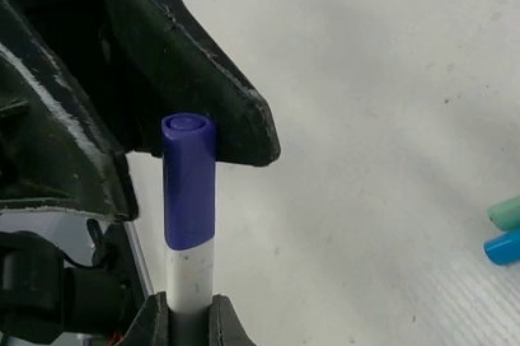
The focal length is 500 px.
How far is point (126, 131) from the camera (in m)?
0.150
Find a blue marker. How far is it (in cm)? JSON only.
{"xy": [188, 134], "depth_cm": 10.4}
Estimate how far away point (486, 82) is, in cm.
24.4
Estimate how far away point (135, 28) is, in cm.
12.4
